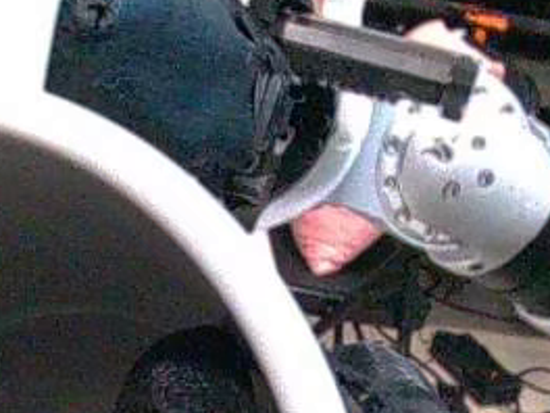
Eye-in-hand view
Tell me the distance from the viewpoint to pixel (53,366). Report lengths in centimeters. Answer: 11.1 cm
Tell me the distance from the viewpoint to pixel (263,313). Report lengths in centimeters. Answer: 6.0 cm
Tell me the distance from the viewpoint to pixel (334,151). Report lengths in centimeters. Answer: 22.5 cm
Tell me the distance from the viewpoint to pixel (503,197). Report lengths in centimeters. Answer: 24.2 cm
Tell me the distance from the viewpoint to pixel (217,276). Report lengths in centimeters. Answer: 6.3 cm
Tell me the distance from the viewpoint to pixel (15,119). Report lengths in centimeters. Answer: 6.5 cm
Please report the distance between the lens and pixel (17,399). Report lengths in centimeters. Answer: 11.2 cm
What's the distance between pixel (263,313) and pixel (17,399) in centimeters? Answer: 6.5 cm
